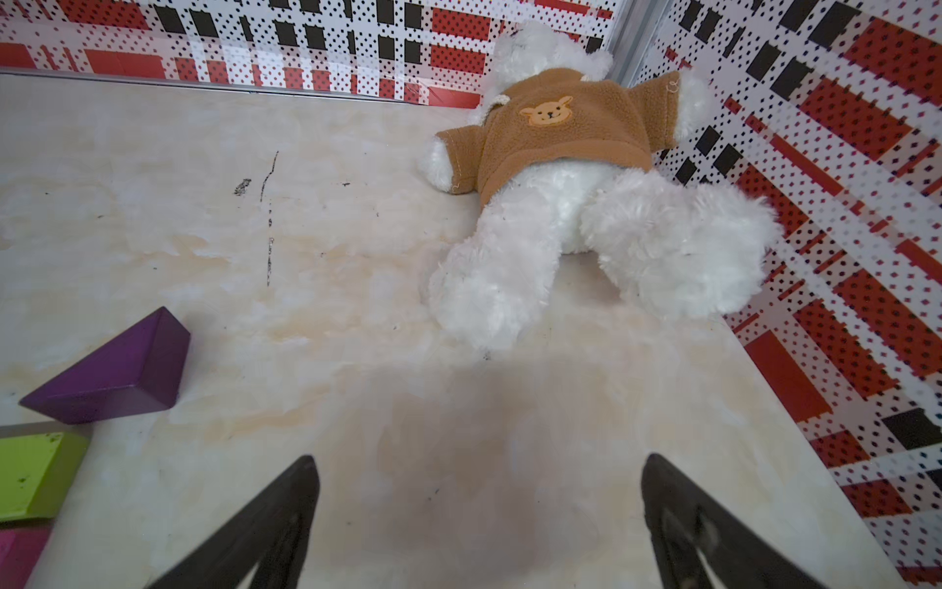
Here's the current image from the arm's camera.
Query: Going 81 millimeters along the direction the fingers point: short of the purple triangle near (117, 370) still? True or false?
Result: False
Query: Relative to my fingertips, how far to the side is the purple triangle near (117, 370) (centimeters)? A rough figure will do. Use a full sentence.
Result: Relative to the jaws, the side-to-side position of the purple triangle near (117, 370) is 16 centimeters left.
